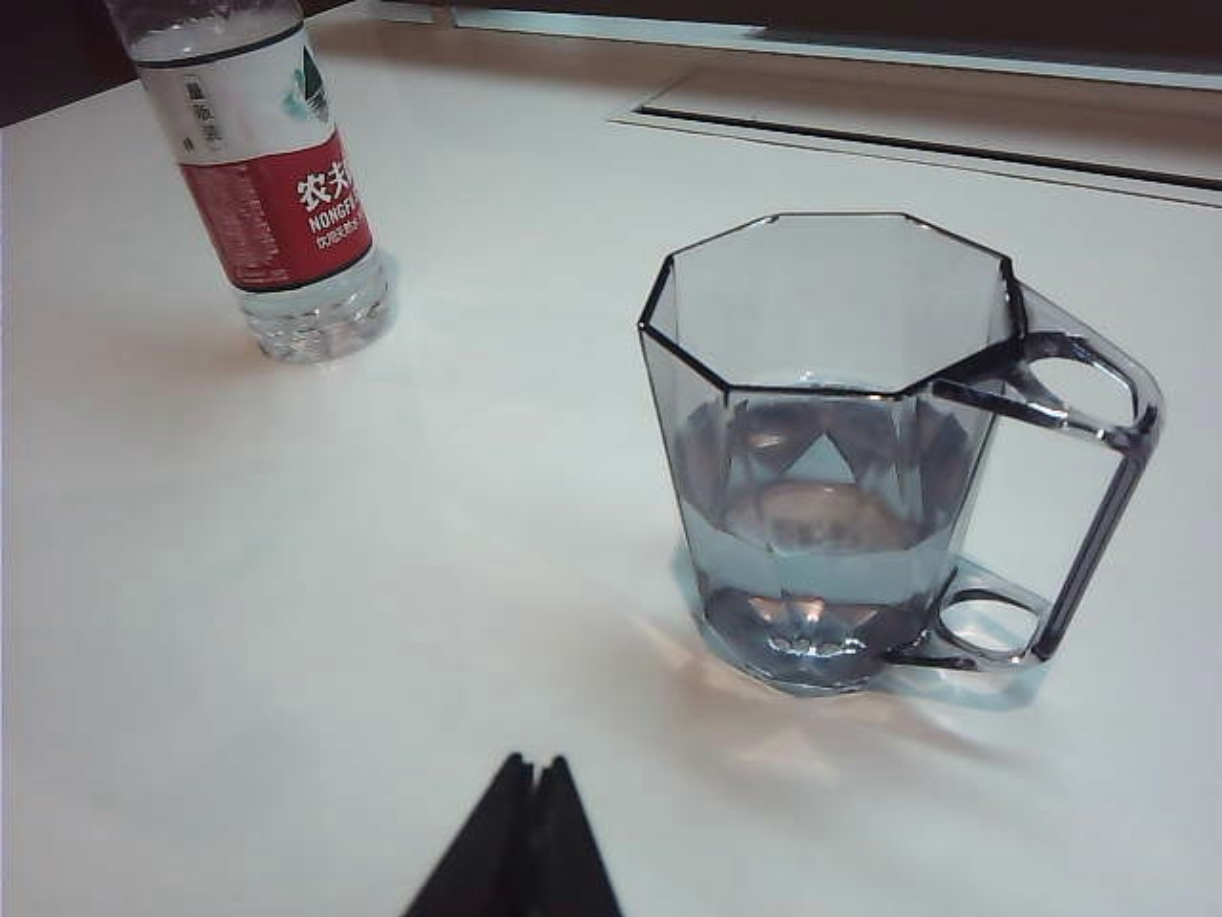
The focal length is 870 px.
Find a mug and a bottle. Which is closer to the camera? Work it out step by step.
Mug: pixel (837, 358), depth ~ 23.8 cm
Bottle: pixel (231, 77), depth ~ 31.1 cm
Depths: 23.8 < 31.1
Closer to the camera: mug
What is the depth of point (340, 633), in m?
0.263
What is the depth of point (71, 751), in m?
0.241
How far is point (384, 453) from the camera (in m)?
0.329
